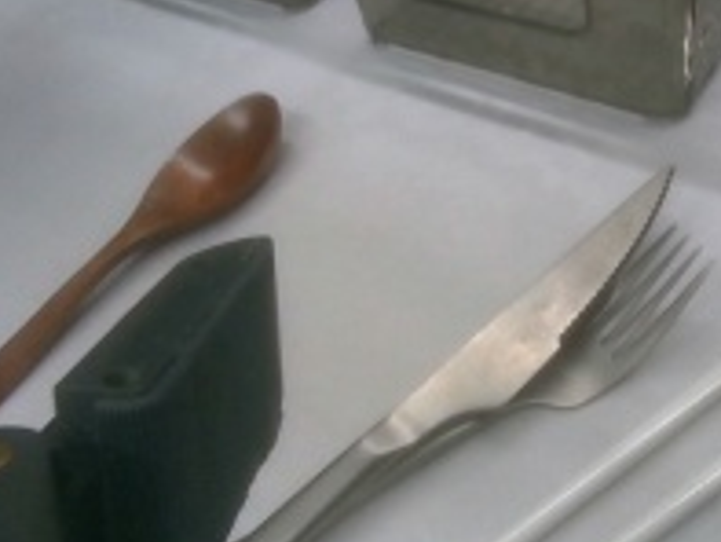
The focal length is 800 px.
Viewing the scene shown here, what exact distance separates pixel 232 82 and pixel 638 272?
0.669 feet

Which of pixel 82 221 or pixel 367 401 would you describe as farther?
pixel 82 221

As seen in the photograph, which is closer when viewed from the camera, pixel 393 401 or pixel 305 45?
pixel 393 401

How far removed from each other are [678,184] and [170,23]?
0.873 ft

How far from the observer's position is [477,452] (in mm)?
222

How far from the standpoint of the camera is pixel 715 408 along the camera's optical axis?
209 millimetres

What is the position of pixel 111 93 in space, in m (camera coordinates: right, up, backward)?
(-0.113, 0.082, -0.379)

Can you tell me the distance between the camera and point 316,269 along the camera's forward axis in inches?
10.99

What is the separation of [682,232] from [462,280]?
73mm

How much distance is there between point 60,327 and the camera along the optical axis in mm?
285

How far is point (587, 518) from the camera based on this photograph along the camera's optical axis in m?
0.202

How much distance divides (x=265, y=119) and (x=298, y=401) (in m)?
0.115

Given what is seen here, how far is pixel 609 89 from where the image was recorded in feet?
0.923

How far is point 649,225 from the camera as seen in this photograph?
9.91 inches

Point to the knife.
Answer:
[495, 349]

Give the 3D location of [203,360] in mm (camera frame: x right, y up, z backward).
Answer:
(-14, -8, -77)

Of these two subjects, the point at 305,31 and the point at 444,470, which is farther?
the point at 305,31

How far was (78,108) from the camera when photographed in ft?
1.236
